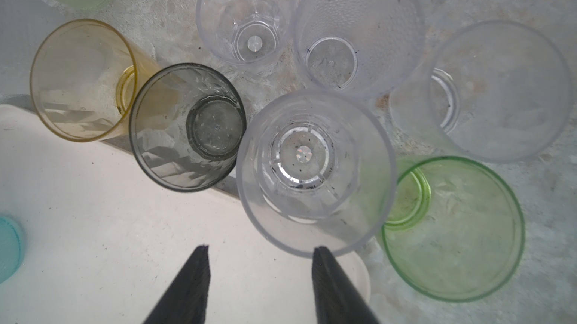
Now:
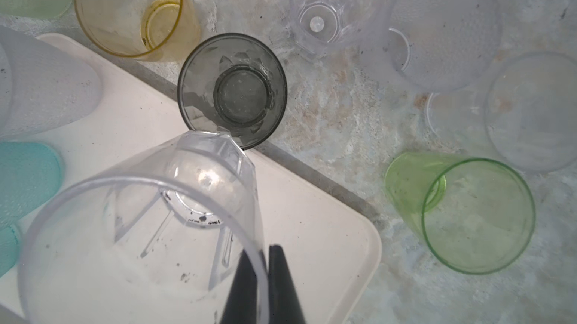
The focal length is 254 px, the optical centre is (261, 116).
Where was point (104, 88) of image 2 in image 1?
[55, 149]
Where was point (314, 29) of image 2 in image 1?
[253, 49]
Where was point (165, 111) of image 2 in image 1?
[117, 161]
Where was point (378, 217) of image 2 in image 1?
[362, 239]
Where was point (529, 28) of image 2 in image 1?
[485, 0]
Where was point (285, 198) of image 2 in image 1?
[253, 234]
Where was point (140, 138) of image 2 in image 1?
[96, 195]
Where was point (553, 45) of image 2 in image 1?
[517, 12]
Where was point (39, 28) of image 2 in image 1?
out of view
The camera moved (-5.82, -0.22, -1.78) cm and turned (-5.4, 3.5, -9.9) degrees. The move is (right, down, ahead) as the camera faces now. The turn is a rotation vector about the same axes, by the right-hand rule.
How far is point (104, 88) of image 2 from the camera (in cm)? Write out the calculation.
In image 1: (55, 149)
Lens distortion: small
With the camera's turn undone = (55, 149) rotated by (5.4, -3.5, 9.9) degrees = (28, 87)
Disparity in x = 28 - 104 = -76 px
Pixels from centre = 28 - 261 = -233 px
Depth = (focal length × move right - pixels from centre × move ahead) / disparity = (254 × (-5.82) - (-233) × (-1.78)) / (-76) = (-1478.28 - 414.74) / (-76) = -1893.02 / (-76) = 24.9 cm
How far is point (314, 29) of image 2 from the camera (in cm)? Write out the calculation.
In image 1: (253, 49)
Lens distortion: small
With the camera's turn undone = (253, 49) rotated by (5.4, -3.5, 9.9) degrees = (251, 21)
Disparity in x = 251 - 314 = -63 px
Pixels from centre = 251 - 261 = -10 px
Depth = (focal length × move right - pixels from centre × move ahead) / disparity = (254 × (-5.82) - (-10) × (-1.78)) / (-63) = (-1478.28 - 17.8) / (-63) = -1496.08 / (-63) = 23.7 cm
